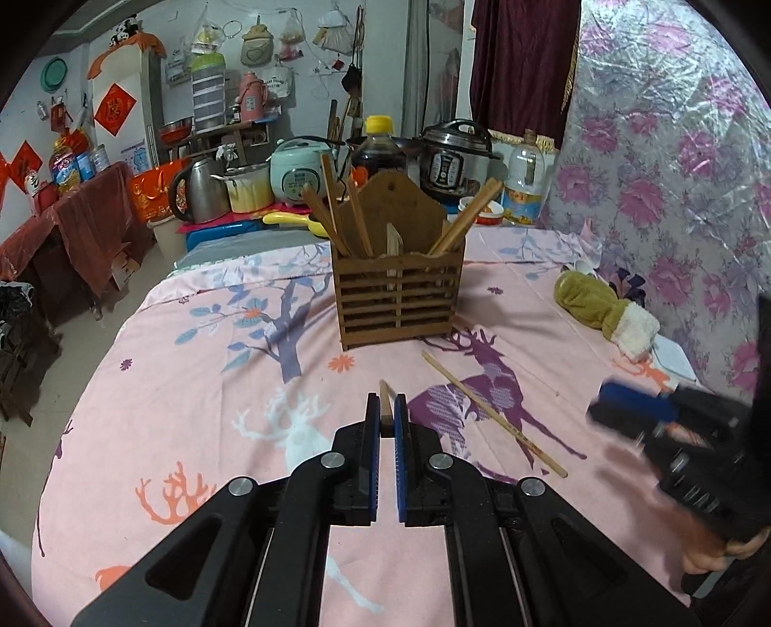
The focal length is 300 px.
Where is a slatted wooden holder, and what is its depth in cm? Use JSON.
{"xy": [398, 294], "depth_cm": 33.1}
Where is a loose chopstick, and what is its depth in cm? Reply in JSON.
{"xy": [492, 413], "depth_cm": 28.2}
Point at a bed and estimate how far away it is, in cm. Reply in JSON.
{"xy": [193, 386], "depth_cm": 29.3}
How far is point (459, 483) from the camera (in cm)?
7.0
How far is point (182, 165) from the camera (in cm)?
130.1
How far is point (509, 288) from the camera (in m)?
0.474
